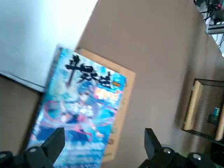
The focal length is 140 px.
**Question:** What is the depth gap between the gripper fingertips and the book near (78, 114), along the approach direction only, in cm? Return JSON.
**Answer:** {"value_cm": 7.8}

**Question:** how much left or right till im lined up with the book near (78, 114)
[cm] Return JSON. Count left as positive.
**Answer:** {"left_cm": 5.2}

